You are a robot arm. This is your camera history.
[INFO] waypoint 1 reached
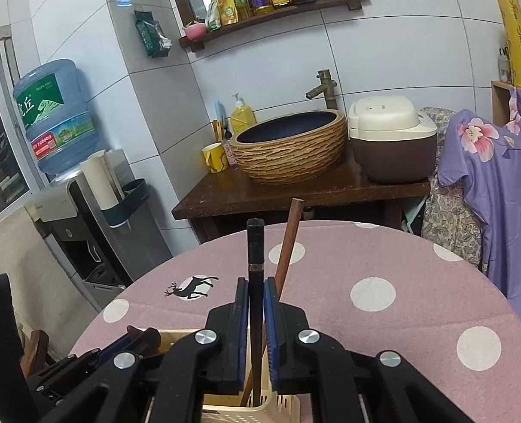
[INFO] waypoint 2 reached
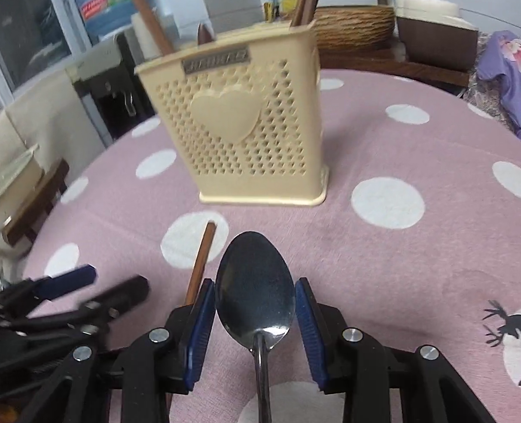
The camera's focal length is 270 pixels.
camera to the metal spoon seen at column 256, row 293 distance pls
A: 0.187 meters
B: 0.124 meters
B: 0.124 meters
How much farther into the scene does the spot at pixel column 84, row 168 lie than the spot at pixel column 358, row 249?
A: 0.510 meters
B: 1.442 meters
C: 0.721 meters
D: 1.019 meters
C: 0.721 meters
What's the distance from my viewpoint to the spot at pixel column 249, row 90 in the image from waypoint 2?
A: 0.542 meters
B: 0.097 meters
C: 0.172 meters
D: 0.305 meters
C: 0.172 meters
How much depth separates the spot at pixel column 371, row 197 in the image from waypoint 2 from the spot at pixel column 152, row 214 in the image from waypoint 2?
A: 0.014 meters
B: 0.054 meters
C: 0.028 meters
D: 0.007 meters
B: 0.054 meters
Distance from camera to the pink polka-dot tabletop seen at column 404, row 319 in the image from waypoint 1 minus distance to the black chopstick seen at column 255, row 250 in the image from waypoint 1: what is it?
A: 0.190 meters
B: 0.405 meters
A: 0.190 meters
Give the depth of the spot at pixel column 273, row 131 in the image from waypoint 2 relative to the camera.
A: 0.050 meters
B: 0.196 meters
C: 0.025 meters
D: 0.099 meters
B: 0.196 meters
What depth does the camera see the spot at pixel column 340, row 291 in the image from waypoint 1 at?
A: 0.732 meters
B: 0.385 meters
B: 0.385 meters
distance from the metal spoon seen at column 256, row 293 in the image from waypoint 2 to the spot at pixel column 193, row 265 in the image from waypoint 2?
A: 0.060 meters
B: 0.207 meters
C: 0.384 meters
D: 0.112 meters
D: 0.112 meters
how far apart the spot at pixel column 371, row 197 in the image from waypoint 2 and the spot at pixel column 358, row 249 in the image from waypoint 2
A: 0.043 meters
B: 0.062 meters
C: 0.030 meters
B: 0.062 meters
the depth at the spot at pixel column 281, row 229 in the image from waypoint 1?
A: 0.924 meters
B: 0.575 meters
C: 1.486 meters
B: 0.575 meters
